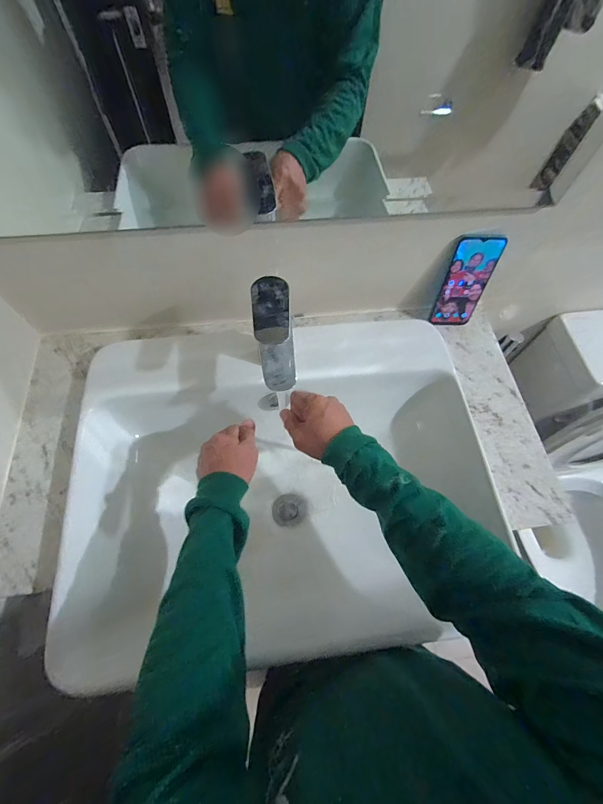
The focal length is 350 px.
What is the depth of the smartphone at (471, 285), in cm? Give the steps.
Edge pixels: (486, 235), (441, 325)
True size parallel to the image plane ≈ 16.5 cm
Size in the image = √((486 − 441)² + (325 − 235)²) = 101 px
Depth = focal length × true size ÷ size in the image = 350 × 16.5 ÷ 101 = 57.2 cm
